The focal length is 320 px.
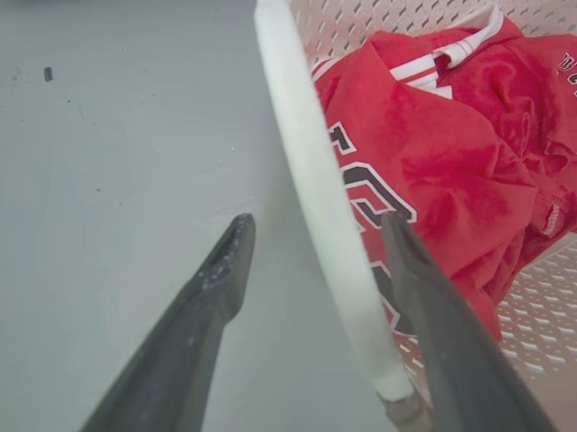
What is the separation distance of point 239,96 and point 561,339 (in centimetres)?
26.3

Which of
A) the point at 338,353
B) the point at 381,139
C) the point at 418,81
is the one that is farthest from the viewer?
the point at 338,353

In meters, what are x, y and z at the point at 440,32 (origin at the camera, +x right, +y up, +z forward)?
(0.109, 0.133, 0.214)

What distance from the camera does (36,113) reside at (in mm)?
256

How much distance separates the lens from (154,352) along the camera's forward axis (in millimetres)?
66

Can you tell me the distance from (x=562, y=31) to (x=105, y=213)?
1.283 feet

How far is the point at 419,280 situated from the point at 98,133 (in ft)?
0.872

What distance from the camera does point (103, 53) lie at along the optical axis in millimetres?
255

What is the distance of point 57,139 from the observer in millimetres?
255

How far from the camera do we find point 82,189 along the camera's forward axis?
25.5 centimetres

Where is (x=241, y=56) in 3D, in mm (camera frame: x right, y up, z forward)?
(-37, 127, 253)

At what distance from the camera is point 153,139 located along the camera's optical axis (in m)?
0.254

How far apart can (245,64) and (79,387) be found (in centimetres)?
27.3

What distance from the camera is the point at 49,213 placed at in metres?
0.255

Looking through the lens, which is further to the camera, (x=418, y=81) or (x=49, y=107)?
(x=49, y=107)

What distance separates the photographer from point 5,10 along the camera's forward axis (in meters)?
0.256

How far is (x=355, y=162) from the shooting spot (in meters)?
0.168

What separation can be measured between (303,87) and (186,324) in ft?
0.198

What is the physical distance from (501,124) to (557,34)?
118mm

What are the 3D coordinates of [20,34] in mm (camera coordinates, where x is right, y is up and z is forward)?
(-208, 141, 256)

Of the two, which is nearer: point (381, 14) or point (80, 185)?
point (381, 14)

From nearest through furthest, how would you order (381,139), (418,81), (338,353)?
(381,139) < (418,81) < (338,353)
